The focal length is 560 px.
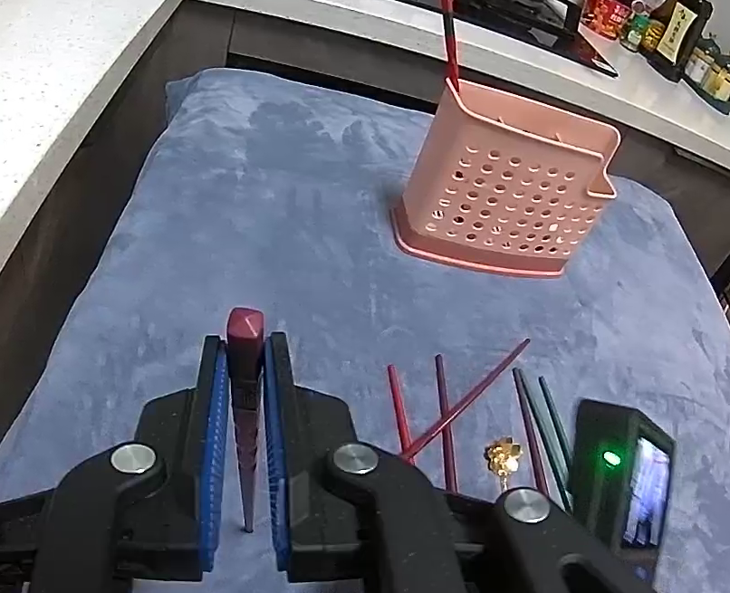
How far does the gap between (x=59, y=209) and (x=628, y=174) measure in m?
0.965

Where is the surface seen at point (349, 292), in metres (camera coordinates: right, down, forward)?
(-0.012, -0.003, 0.441)

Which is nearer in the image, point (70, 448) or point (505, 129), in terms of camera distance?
point (70, 448)

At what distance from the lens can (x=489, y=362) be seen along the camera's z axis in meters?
0.441

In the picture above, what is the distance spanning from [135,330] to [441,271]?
266 mm

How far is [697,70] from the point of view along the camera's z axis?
1166 mm

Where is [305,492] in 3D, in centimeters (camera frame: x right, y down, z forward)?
(-0.8, 2.9, 7.9)

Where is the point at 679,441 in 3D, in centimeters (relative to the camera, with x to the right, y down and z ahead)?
(30.0, 14.4, 45.3)

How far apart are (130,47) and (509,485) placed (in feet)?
1.730

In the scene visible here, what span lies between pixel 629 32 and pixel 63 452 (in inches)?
55.39

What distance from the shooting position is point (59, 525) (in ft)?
0.200

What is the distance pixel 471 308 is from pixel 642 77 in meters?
0.893

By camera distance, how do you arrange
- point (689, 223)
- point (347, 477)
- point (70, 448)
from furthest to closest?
point (689, 223) → point (70, 448) → point (347, 477)

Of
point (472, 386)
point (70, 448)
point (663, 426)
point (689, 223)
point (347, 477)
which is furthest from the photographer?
point (689, 223)

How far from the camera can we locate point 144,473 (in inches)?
2.90

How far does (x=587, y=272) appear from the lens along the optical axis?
56.6 centimetres

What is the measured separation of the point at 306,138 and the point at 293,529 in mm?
526

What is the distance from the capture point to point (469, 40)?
0.783 metres

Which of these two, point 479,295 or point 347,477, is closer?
point 347,477

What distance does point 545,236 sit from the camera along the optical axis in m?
0.499

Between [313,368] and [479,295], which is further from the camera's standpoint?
[479,295]

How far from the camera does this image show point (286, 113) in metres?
0.578

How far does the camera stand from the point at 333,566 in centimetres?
7.2
